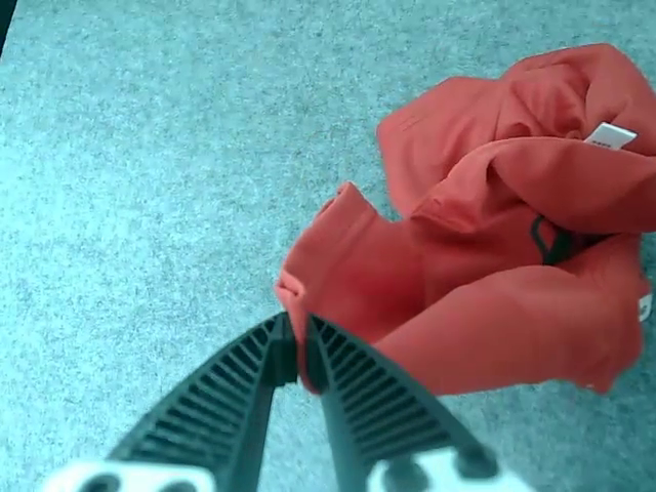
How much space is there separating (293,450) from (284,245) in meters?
0.138

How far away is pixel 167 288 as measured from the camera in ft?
1.145

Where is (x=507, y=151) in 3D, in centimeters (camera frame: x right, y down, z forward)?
(7.5, -3.9, 19.1)

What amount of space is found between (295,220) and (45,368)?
22.6cm

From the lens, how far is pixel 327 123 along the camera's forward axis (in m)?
0.347

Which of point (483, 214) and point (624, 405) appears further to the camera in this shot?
point (624, 405)

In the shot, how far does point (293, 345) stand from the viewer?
12.5cm

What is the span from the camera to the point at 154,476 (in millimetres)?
72

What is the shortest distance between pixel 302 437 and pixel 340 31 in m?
0.300

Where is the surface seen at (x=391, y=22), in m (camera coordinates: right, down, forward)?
(0.050, -0.171, 0.354)

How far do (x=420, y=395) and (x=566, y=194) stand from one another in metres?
0.143

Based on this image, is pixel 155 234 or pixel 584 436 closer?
pixel 584 436

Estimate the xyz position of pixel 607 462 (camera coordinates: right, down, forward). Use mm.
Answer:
(161, 123, 264)

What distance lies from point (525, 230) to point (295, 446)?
7.86 inches

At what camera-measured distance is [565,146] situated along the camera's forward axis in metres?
0.186

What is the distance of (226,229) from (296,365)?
0.775 ft

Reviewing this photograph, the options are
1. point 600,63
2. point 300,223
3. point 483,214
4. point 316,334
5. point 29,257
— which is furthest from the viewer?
point 29,257

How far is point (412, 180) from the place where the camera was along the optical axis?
10.61 inches

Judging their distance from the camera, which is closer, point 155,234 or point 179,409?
point 179,409

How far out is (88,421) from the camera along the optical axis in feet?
1.120

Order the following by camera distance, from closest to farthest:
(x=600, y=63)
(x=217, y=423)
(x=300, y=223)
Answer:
1. (x=217, y=423)
2. (x=600, y=63)
3. (x=300, y=223)

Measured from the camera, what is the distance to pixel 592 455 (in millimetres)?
266

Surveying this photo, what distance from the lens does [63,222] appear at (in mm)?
383
